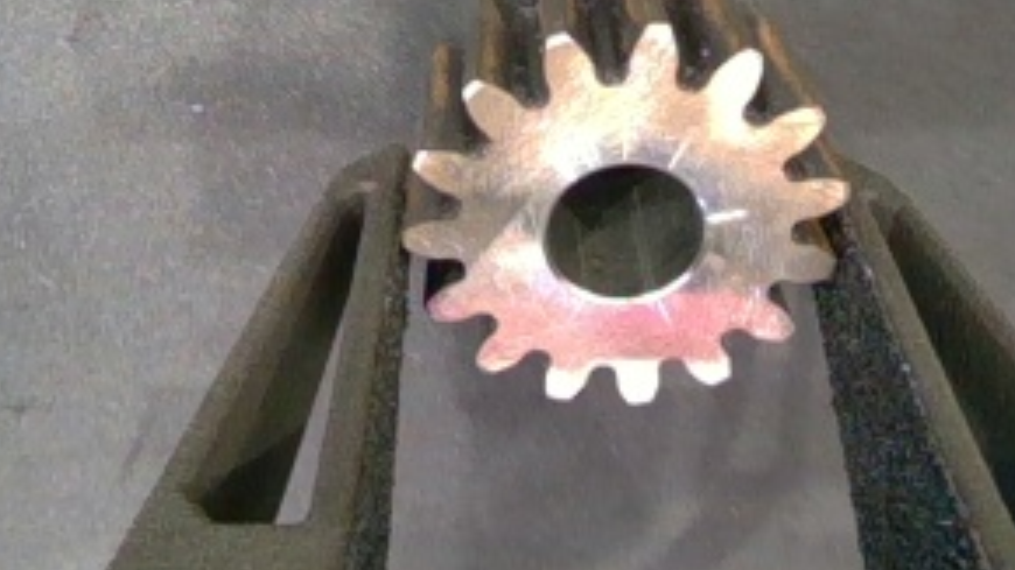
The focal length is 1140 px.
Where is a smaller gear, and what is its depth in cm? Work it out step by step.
Position in the image: (624, 236)
Edge pixels: (483, 18), (723, 346)
Span in pixels = sqrt((723 - 483)**2 + (346 - 18)**2) = 406 px
Physical span ~ 4.1 cm
Depth = focal length * physical span / span in pixels = 1140 * 4.1 / 406 = 11.5 cm
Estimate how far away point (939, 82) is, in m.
0.130
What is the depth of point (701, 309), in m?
0.113
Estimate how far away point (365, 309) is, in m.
0.098
